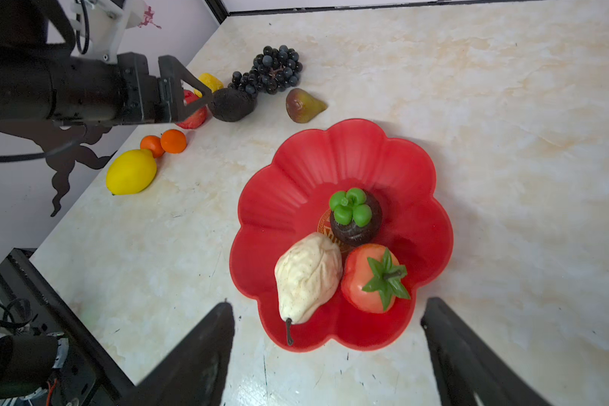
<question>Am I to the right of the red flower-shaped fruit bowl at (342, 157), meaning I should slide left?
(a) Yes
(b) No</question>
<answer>(b) No</answer>
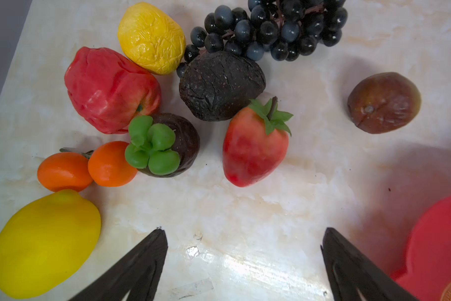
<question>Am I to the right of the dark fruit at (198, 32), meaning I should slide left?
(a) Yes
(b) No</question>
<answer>(a) Yes</answer>
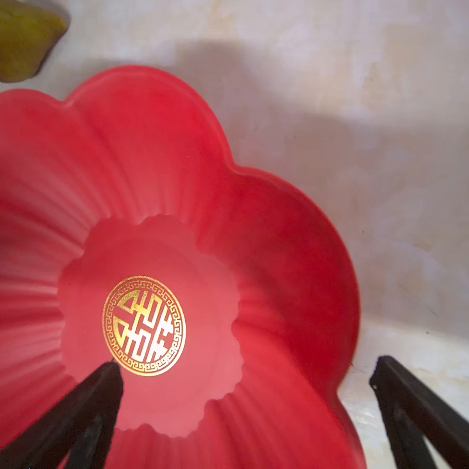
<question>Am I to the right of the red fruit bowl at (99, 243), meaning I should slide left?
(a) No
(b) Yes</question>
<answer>(b) Yes</answer>
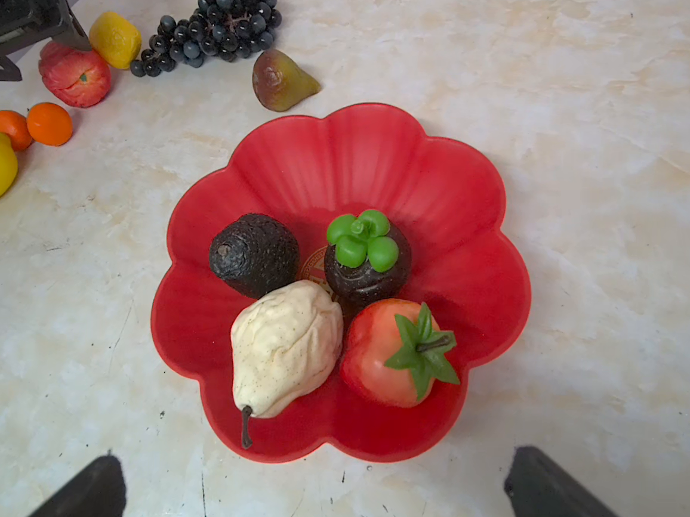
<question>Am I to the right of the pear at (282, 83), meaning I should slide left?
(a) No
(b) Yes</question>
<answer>(b) Yes</answer>
